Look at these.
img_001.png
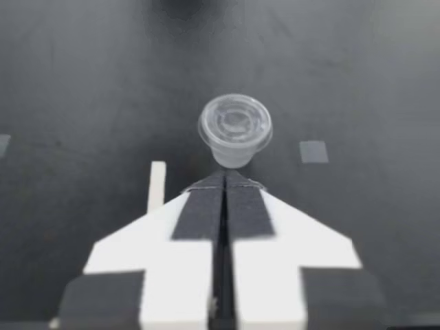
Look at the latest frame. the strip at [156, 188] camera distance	0.273 m.
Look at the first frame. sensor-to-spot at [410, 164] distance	0.298 m.
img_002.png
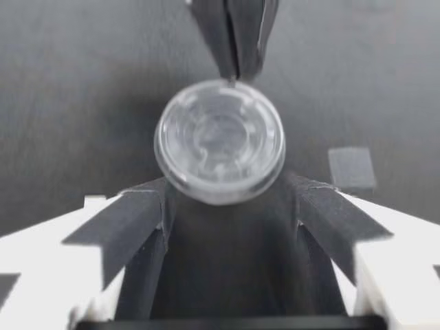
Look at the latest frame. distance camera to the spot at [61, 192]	0.167 m.
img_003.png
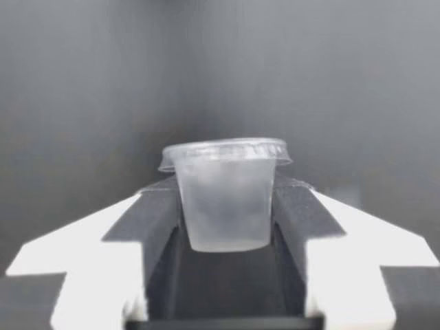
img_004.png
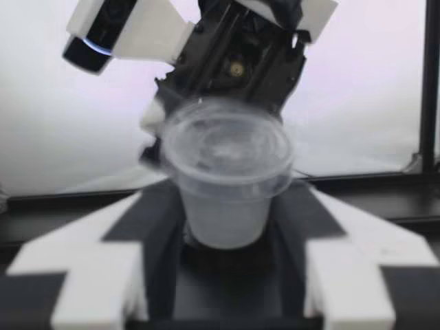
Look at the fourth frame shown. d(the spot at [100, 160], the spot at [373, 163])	0.525 m.
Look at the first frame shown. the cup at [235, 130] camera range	0.262 m.
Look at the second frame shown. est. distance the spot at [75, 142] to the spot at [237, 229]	0.073 m.
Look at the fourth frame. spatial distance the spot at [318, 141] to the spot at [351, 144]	0.063 m.
